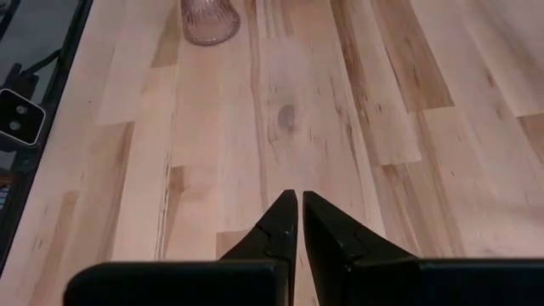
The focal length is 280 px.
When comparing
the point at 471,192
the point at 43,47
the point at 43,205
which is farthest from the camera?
the point at 43,47

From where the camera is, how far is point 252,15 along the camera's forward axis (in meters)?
0.333

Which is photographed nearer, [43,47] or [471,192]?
[471,192]

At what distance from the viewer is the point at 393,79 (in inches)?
10.68

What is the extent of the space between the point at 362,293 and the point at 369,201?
0.589 feet

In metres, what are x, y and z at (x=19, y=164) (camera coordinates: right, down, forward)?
(-0.256, 0.009, 0.270)

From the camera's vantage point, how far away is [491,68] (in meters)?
0.265

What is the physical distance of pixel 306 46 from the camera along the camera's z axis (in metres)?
0.303

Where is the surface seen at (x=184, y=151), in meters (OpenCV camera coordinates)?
(-0.090, -0.003, 0.262)

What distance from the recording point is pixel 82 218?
9.58 inches

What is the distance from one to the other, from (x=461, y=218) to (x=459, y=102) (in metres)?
0.109

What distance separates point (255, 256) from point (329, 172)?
0.607ft

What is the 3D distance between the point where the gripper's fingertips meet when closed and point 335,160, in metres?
0.139

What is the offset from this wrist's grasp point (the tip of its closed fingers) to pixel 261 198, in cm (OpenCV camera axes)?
(-2.5, 1.8, 12.5)

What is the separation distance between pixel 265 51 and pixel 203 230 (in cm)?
19.9

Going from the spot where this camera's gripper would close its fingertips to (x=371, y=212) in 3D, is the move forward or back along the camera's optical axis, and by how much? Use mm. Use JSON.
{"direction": "forward", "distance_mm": 110}

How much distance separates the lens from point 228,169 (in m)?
0.249

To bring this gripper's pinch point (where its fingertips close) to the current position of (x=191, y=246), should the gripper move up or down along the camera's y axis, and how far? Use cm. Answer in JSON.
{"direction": "down", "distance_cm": 5.5}

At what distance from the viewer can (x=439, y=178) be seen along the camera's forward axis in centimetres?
22.5

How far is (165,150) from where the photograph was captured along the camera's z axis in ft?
0.869

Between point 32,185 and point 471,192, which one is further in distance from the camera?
point 32,185

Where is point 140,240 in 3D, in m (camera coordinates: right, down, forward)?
(-0.115, 0.072, 0.230)

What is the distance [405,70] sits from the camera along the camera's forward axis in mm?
274

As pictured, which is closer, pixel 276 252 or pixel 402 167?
pixel 276 252

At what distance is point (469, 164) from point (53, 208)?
0.368m

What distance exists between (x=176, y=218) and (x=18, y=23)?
38.2 centimetres

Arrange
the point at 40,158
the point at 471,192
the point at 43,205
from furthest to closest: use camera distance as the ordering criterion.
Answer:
the point at 40,158 → the point at 43,205 → the point at 471,192
